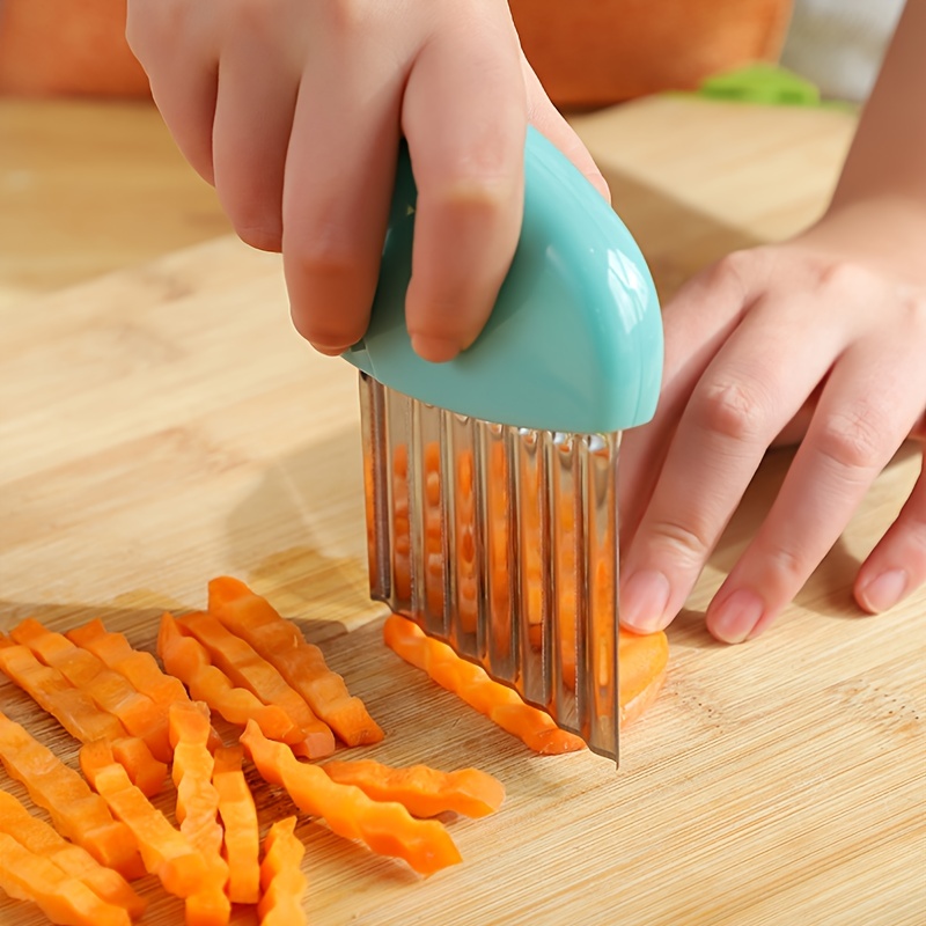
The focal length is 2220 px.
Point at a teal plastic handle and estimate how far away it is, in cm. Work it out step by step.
Location: (536, 316)
Endpoints: (372, 316), (659, 314)
Size in pixels = sqrt((659 - 372)^2 + (316 - 314)^2) = 287 px
Real size ≈ 4.2 cm
Depth = focal length * real size / size in pixels = 2220 * 4.2 / 287 = 32.5 cm
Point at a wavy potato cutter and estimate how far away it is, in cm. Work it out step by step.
Location: (516, 448)
Endpoints: (507, 680), (530, 133)
Size in pixels = sqrt((530 - 507)^2 + (680 - 133)^2) = 547 px
Real size ≈ 8.7 cm
Depth = focal length * real size / size in pixels = 2220 * 8.7 / 547 = 35.3 cm
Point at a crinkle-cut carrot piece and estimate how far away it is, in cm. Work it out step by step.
Location: (352, 807)
Endpoints: (241, 742), (456, 862)
Size in pixels = sqrt((456 - 241)^2 + (862 - 742)^2) = 246 px
Real size ≈ 3.9 cm
Depth = focal length * real size / size in pixels = 2220 * 3.9 / 246 = 35.2 cm
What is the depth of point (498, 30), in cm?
31.7
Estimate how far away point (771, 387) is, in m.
0.412
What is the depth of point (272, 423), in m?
0.470
